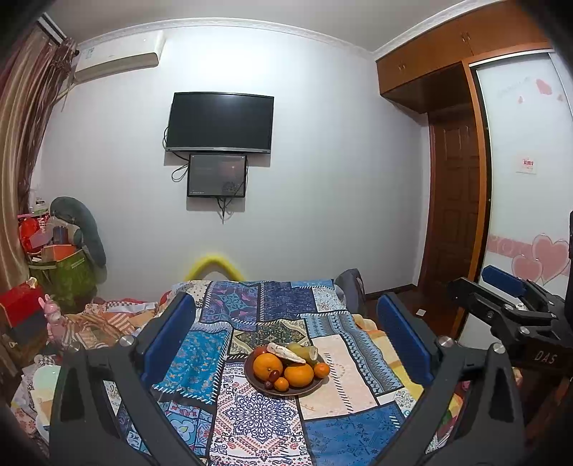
line length the patchwork cloth located at (x=258, y=419) to pixel (x=266, y=338): 30.8 cm
real distance pixel (x=211, y=397) to the green-yellow fruit located at (x=304, y=352): 23.4 cm
distance pixel (x=454, y=217) to pixel (x=104, y=259): 302.4 cm
